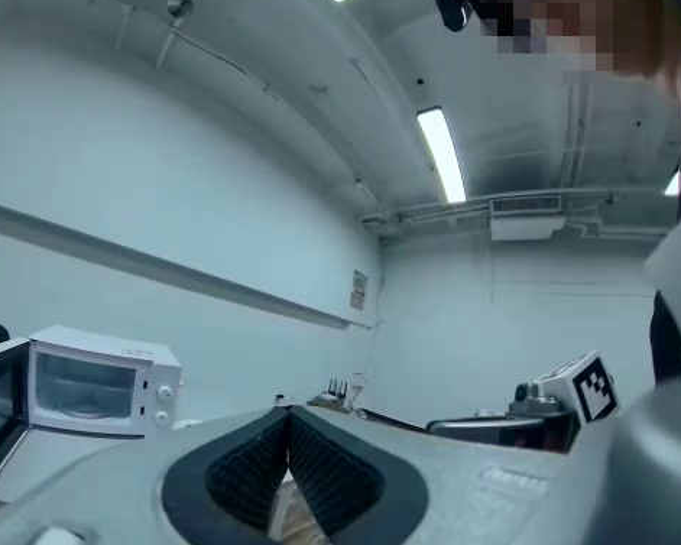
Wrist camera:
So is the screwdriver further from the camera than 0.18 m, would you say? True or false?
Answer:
not in this picture
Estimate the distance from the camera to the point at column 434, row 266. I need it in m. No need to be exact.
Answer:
3.5
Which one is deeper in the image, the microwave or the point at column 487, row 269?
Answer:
point at column 487, row 269
